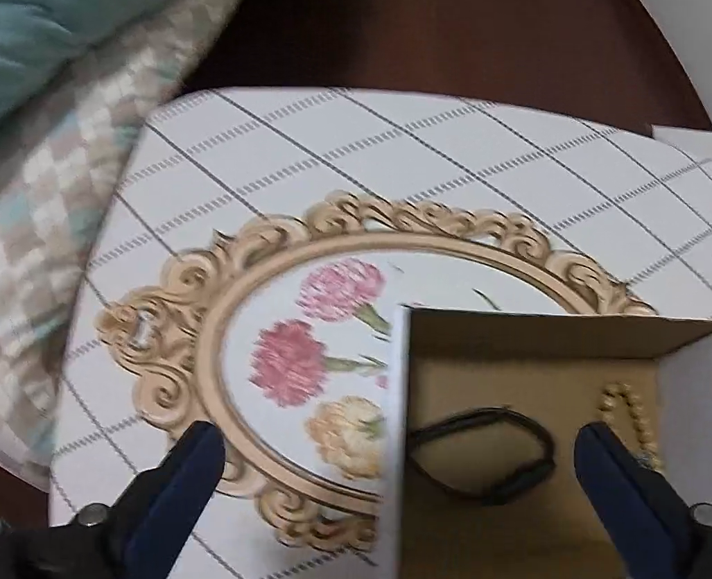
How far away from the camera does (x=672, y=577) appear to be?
48mm

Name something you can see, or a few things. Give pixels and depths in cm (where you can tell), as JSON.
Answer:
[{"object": "black band", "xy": [480, 453]}, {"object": "open white-walled cardboard box", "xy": [699, 405], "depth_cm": 17.1}]

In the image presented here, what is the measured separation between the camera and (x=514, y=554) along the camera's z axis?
18.2 cm

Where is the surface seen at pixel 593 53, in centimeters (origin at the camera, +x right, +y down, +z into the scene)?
(69.3, -72.0, 98.3)

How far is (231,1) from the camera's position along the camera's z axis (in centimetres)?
44.8

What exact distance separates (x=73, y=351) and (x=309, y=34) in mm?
1061

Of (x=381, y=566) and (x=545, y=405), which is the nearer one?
(x=381, y=566)

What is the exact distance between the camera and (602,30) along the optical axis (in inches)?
40.72

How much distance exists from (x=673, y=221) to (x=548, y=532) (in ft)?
0.812

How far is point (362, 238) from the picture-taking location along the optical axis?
261 millimetres

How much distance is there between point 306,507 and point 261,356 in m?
0.088

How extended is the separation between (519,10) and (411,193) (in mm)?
1233

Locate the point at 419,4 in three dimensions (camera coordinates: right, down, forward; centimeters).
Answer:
(16.8, -85.8, 105.5)

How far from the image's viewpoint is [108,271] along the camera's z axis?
26.1 cm

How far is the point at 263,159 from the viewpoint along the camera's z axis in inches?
11.31

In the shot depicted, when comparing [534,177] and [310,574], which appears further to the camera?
[534,177]

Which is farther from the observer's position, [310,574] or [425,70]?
[425,70]

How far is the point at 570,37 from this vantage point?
1.007 meters
